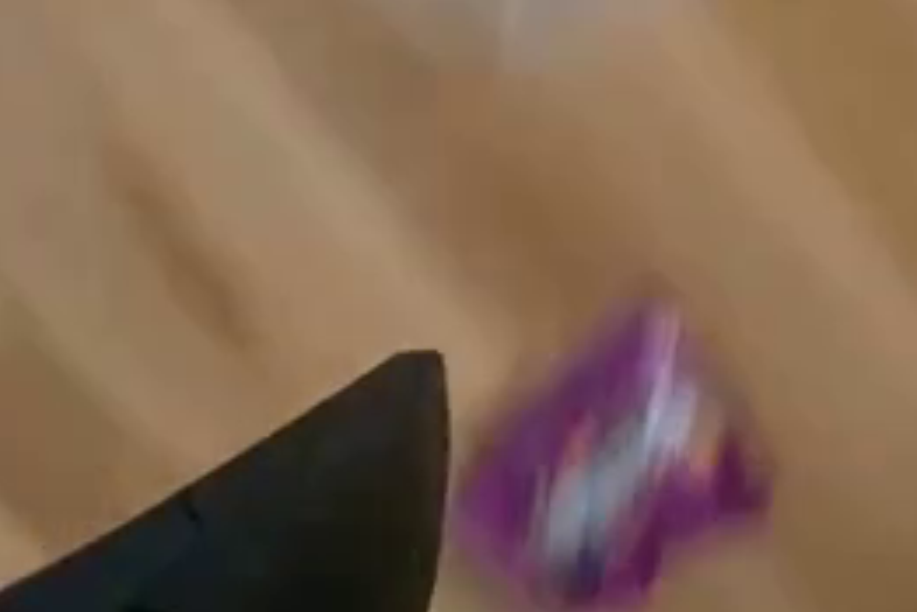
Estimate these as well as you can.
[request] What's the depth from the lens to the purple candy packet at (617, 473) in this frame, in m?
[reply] 0.342 metres.
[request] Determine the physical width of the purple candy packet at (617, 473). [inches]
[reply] 3.4 inches.
